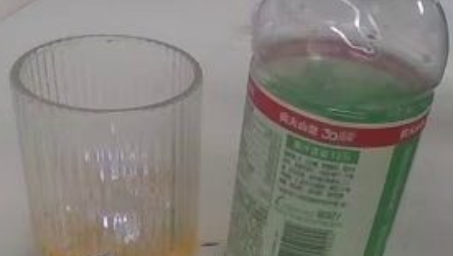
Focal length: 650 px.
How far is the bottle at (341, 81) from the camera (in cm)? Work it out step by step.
Actual size ~ 5.6 cm
Endpoints: (251, 70), (432, 93)
Size in pixels = sqrt((432 - 251)**2 + (93 - 70)**2) = 182 px
Depth = focal length * actual size / size in pixels = 650 * 5.6 / 182 = 20.0 cm
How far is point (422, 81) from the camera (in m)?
0.189
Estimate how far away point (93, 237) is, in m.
0.240
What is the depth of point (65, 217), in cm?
23.7
